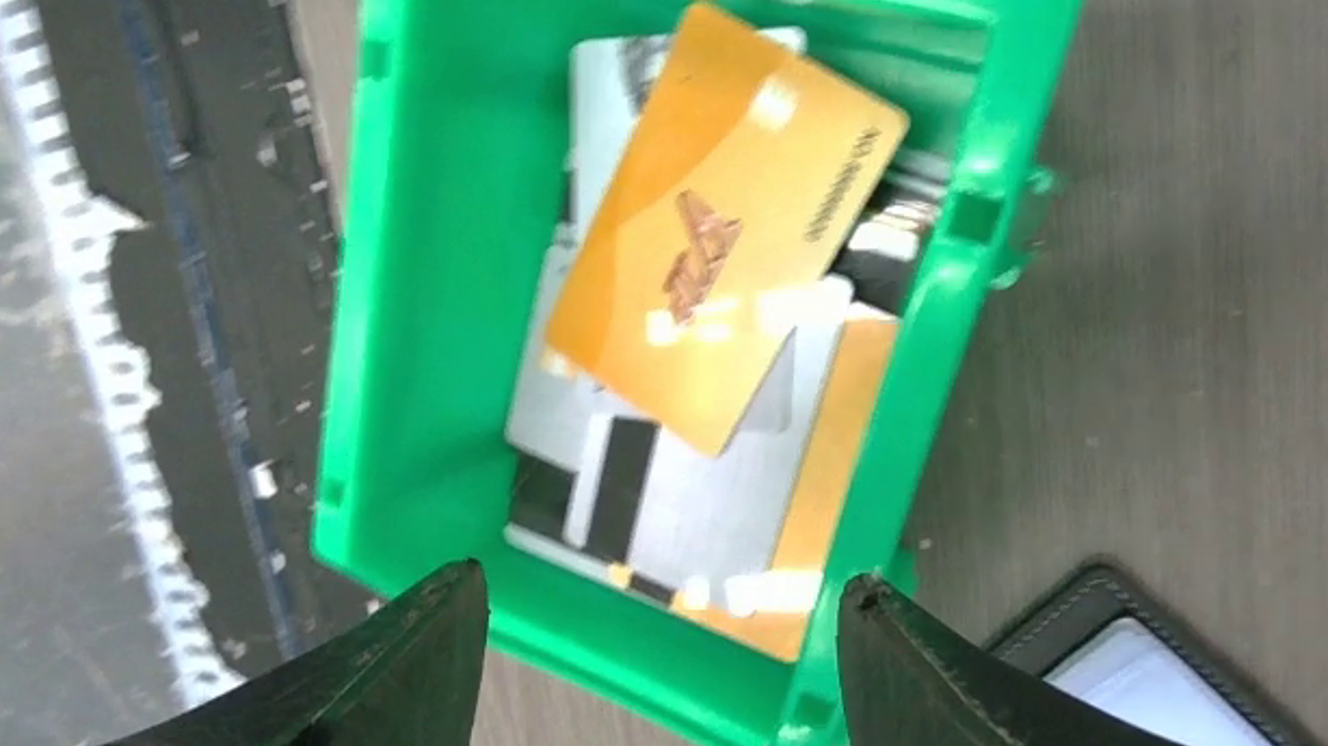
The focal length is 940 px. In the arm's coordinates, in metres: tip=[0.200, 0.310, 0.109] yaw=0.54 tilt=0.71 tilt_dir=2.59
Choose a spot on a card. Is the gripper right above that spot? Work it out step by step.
Card: pixel (760, 150)
Going straight down, the gripper lands at: (780, 477)
Offset right in the picture ≈ -0.005 m
Offset up in the picture ≈ 0.071 m
Picture right, in the arm's axes = (cos(yaw), sin(yaw)) = (cos(0.54), sin(0.54)) = (0.858, 0.514)
Picture up, in the arm's axes = (-sin(yaw), cos(yaw)) = (-0.514, 0.858)
Move = offset right × picture right + offset up × picture up = -0.005 × (0.858, 0.514) + 0.071 × (-0.514, 0.858) = (-0.041, 0.058) m
New position = tip + move = (0.200, 0.310) + (-0.041, 0.058) = (0.159, 0.368) m
Distance to move = √((-0.041)² + 0.058²) = 0.071 m
Lined up (within 0.02 m)? 0.071 ≥ 0.02, so no
